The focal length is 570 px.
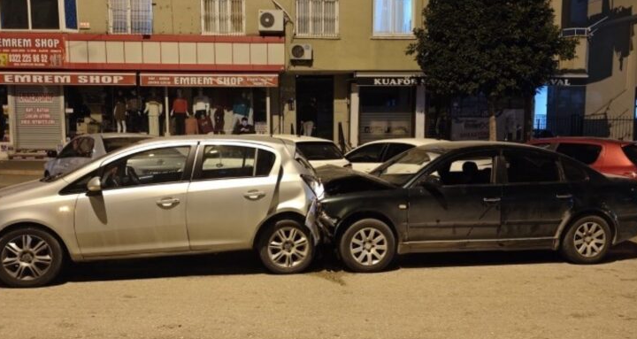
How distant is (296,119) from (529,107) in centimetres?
806

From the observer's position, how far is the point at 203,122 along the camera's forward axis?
18.3m

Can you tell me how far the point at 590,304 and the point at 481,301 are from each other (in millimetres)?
1003

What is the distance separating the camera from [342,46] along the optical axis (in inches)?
712

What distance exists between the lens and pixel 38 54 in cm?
1714

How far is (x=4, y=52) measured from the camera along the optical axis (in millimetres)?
17071

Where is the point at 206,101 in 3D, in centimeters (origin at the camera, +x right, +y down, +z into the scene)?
(-363, -221, 1839)

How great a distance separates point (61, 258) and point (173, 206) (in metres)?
1.24

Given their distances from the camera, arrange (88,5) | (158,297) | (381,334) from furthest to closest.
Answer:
(88,5) → (158,297) → (381,334)

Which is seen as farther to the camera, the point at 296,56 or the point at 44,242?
the point at 296,56

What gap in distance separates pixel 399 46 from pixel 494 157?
1197 cm

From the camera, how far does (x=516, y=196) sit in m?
6.65

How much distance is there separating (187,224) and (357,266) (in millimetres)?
1942

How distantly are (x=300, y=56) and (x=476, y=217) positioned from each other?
40.0 ft

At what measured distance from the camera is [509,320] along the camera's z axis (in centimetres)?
492

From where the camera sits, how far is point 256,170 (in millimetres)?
6306

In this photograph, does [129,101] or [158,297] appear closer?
[158,297]

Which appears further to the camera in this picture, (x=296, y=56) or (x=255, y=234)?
(x=296, y=56)

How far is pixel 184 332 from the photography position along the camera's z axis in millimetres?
4610

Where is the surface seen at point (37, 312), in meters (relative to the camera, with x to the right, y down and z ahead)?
(-2.53, 1.28, 5.09)

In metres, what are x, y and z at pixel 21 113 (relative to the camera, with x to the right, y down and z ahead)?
(-9.35, -1.76, 17.79)

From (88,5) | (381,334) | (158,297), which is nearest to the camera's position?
(381,334)

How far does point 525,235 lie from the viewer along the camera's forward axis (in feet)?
21.9
